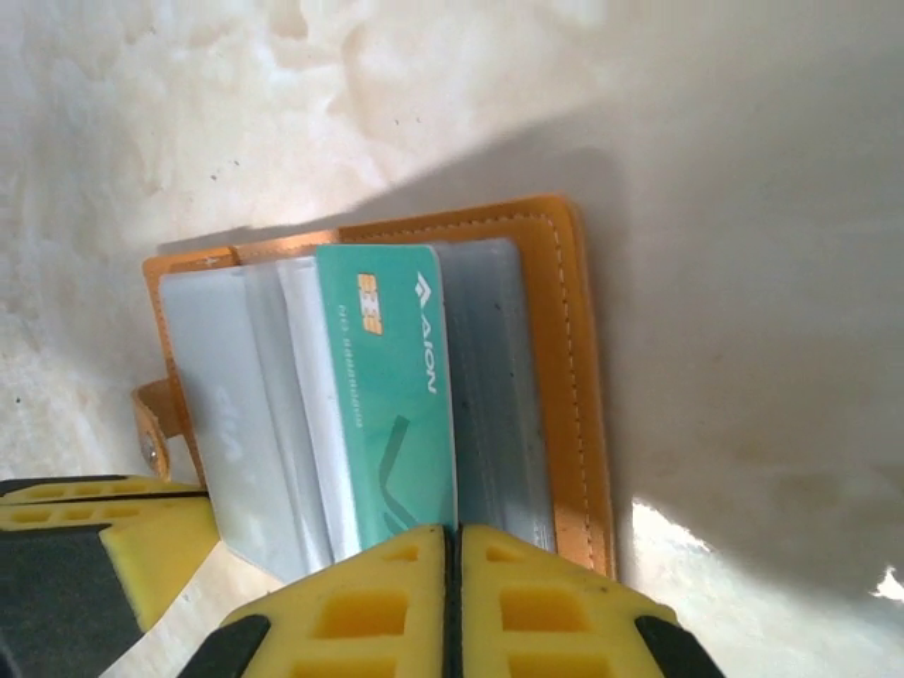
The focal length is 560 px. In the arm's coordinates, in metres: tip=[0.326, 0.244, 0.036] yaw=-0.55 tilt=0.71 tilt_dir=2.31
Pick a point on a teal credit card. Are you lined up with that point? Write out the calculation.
Teal credit card: at (382, 288)
Going straight down, the gripper lands at: (506, 515)
Gap right in the image ≈ -0.021 m
Gap up in the image ≈ 0.042 m
Image right, in the arm's axes = (cos(yaw), sin(yaw)) = (cos(-0.55), sin(-0.55)) = (0.853, -0.523)
Image up, in the arm's axes = (-sin(yaw), cos(yaw)) = (0.523, 0.853)
Move = gap right * image right + gap up * image up = -0.021 * (0.853, -0.523) + 0.042 * (0.523, 0.853) = (0.004, 0.047) m
New position = tip + move = (0.326, 0.244) + (0.004, 0.047) = (0.330, 0.291) m
Length of the move = sqrt(0.004^2 + 0.047^2) = 0.047 m
Lined up (within 0.02 m)? 0.047 >= 0.02, so no
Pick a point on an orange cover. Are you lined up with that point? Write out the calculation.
Orange cover: at (541, 225)
Going straight down, the gripper lands at: (506, 515)
Gap right in the image ≈ 0.001 m
Gap up in the image ≈ 0.054 m
Image right, in the arm's axes = (cos(yaw), sin(yaw)) = (cos(-0.55), sin(-0.55)) = (0.853, -0.523)
Image up, in the arm's axes = (-sin(yaw), cos(yaw)) = (0.523, 0.853)
Move = gap right * image right + gap up * image up = 0.001 * (0.853, -0.523) + 0.054 * (0.523, 0.853) = (0.029, 0.046) m
New position = tip + move = (0.326, 0.244) + (0.029, 0.046) = (0.355, 0.290) m
Length of the move = sqrt(0.029^2 + 0.046^2) = 0.054 m
Lined up (within 0.02 m)? 0.054 >= 0.02, so no
